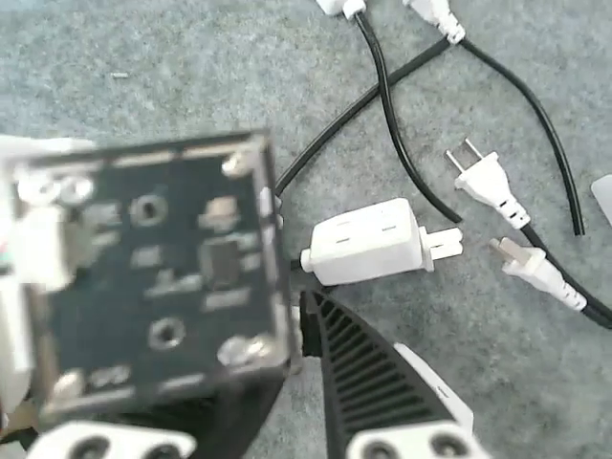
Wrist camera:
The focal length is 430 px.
Can you tell how far pixel x=547, y=445 is from the camera (centimeters)? No need to be exact. Digits only. 21
Can you tell how far pixel x=604, y=331 is from the camera (centimeters)? No need to be exact. Digits only. 23
depth of pixel x=344, y=99
(Unit: centimeters) No need to be exact. Digits only. 25
what depth is pixel x=528, y=434 at
(Unit: centimeters) No need to be exact. Digits only. 21
For this image, determine the depth of pixel x=456, y=64. (Unit: centimeters) No need to be exact. Digits only. 26
Quick one: depth of pixel x=299, y=283 (centimeters)? No need to be exact. Digits only. 23
